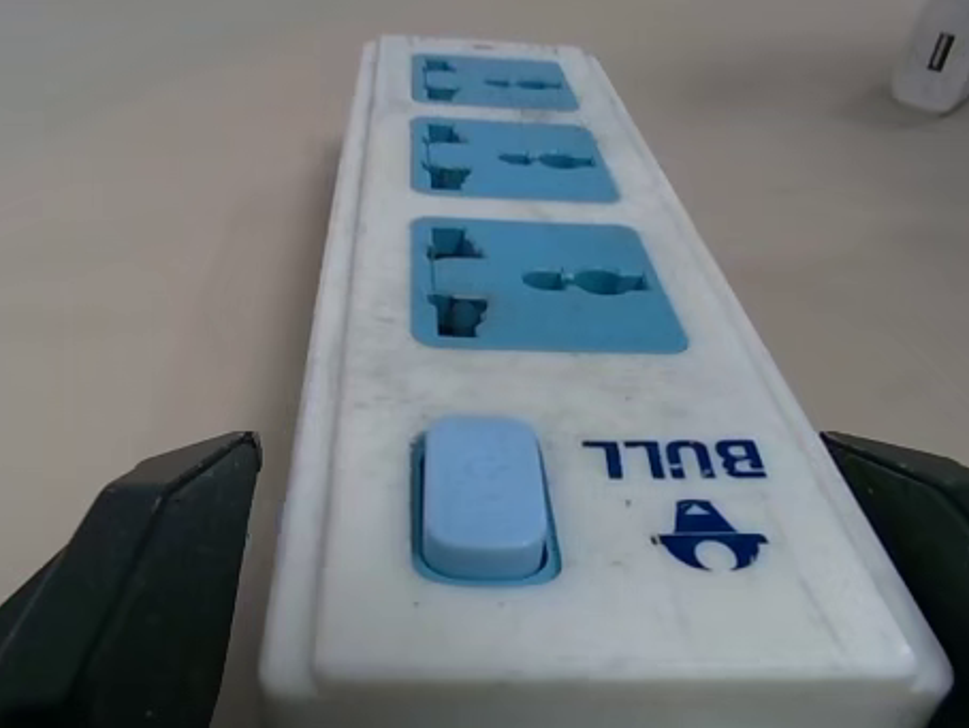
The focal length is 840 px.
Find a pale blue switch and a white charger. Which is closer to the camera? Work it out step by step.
Pale blue switch: at (481, 500), depth ≈ 7.5 cm
White charger: at (957, 48), depth ≈ 25.9 cm
Comparison: 7.5 < 25.9
Answer: pale blue switch
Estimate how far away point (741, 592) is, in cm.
7.2
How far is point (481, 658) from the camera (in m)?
0.066
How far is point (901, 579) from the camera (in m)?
0.081
